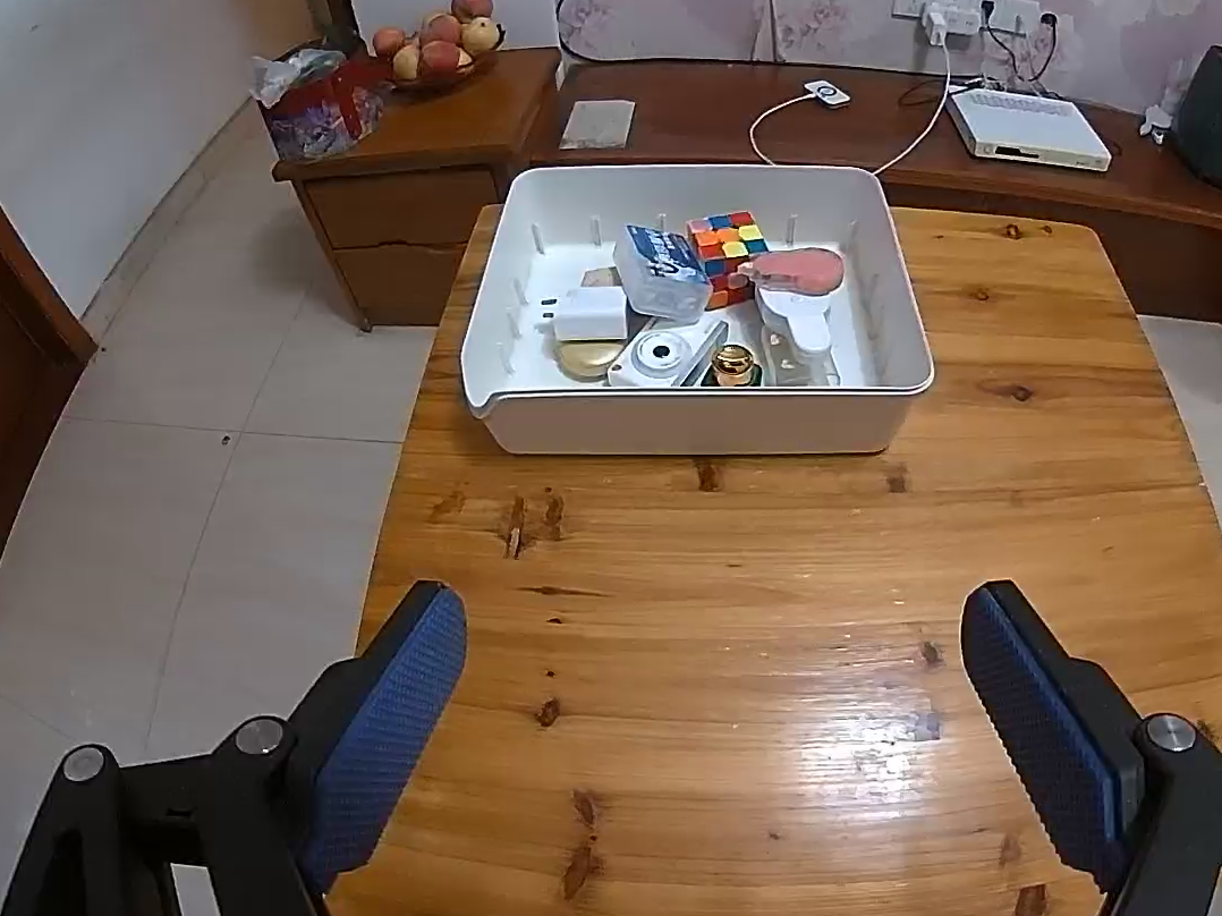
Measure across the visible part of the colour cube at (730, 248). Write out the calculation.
Actual span ≈ 7.1 cm
Endpoints: (721, 215), (744, 299)
Span in pixels = sqrt((744 - 721)^2 + (299 - 215)^2) = 87 px
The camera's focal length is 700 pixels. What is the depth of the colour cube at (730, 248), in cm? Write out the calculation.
Depth = focal length * actual span / span in pixels = 700 * 7.1 / 87 = 57.1 cm
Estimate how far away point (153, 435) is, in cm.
123.1
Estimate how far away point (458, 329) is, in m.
0.556
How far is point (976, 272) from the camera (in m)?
0.604
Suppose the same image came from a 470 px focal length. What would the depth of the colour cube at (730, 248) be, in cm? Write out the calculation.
Depth = focal length * actual span / span in pixels = 470 * 7.1 / 87 = 38.4 cm
